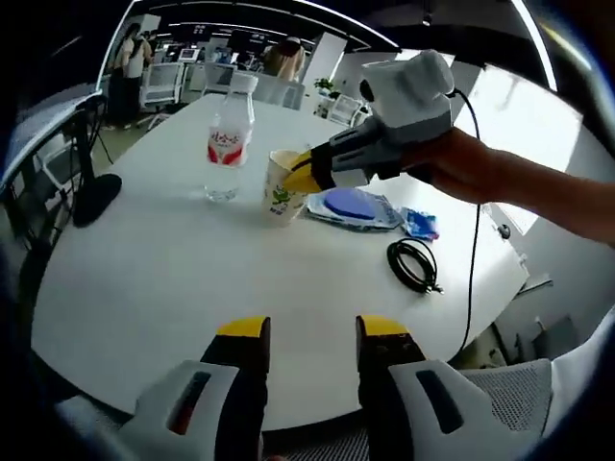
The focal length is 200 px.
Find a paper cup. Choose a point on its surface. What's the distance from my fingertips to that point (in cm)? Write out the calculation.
Where the fingertips would meet: at (309, 307), depth ≈ 12.4 cm
Paper cup: at (282, 206), depth ≈ 24.8 cm
Forward = object depth - fingertip depth = 24.8 - 12.4 = 12.4 cm
Right of the fingertips ≈ -3.5 cm
Down from the fingertips ≈ -7.9 cm
Straight-line distance = √(forward² + right² + down²) = √(12.4² + (-3.5)² + (-7.9)²) = 15.1 cm
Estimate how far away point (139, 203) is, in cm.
20.1
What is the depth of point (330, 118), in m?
2.991
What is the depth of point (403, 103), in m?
0.121
